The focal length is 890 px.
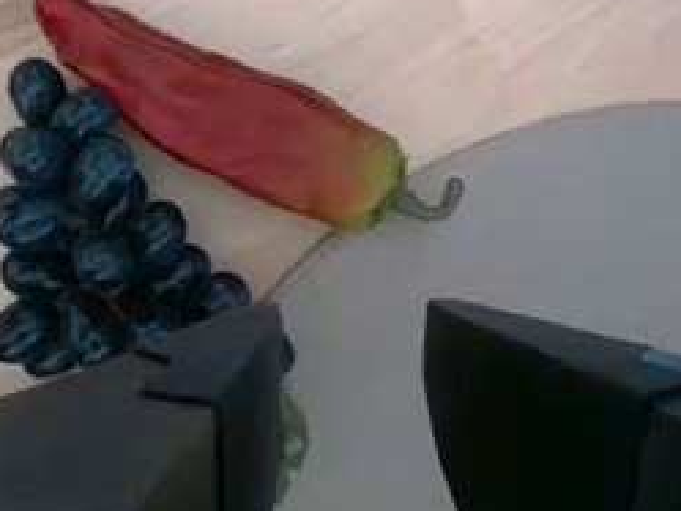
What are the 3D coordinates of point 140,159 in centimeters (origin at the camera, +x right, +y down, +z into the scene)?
(-6.7, -3.2, 29.0)

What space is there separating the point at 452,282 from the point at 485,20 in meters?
0.09

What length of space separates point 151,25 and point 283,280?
9.6cm

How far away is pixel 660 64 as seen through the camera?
318mm

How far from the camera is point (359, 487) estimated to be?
0.31m

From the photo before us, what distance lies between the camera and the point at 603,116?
0.32 metres

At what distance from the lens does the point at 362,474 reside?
0.31m

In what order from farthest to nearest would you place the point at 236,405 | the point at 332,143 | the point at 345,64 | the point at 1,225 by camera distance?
the point at 345,64 > the point at 332,143 > the point at 1,225 > the point at 236,405

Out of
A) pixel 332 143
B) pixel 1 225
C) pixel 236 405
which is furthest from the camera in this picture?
pixel 332 143

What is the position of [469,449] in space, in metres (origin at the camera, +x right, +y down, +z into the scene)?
(0.013, 0.020, 0.096)

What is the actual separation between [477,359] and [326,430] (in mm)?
220

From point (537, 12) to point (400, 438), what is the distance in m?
0.15

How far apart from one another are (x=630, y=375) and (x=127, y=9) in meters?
0.25

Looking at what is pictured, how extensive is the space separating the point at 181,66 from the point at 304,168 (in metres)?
0.05

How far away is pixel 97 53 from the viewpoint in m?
0.26

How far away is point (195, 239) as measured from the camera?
0.29 meters

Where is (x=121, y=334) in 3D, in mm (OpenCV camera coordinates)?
(-64, 23, 255)

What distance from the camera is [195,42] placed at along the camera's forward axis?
0.29m

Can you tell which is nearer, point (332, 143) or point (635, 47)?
point (332, 143)

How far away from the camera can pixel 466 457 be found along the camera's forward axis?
9.7cm

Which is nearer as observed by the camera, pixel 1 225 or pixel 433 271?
pixel 1 225

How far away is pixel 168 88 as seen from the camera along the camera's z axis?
26.4cm

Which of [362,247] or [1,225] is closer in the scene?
[1,225]
